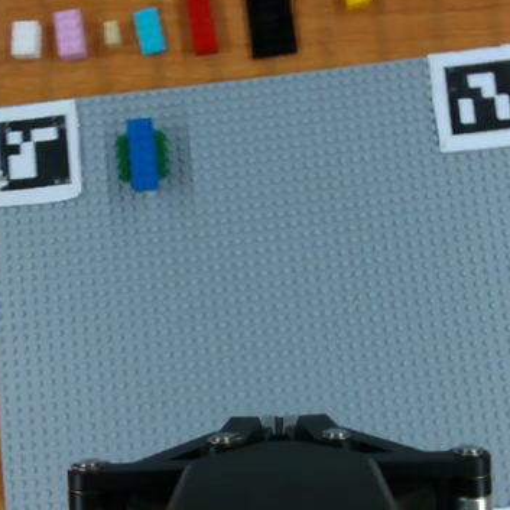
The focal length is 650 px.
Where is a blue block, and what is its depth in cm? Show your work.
Location: (142, 143)
Edges: (139, 118), (146, 190)
Size in the image = sqrt((146 - 139)**2 + (190 - 118)**2) = 72 px
Real size ~ 4.9 cm
Depth = focal length * real size / size in the image = 650 * 4.9 / 72 = 44.2 cm
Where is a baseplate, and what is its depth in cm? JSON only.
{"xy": [325, 281], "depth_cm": 44.4}
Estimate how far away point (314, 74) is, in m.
0.46
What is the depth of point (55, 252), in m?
0.45
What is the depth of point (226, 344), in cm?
44.1
